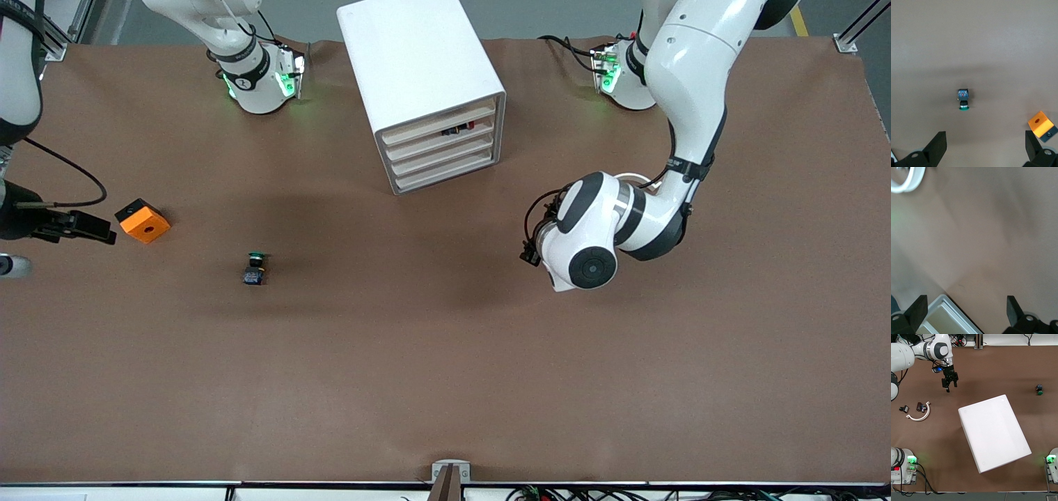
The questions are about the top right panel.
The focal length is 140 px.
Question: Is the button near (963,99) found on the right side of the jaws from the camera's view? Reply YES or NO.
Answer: NO

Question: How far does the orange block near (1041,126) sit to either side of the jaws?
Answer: Right 17.7 centimetres

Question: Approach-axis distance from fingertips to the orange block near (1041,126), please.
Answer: About 29.0 centimetres

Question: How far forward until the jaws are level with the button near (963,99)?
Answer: About 33.1 centimetres

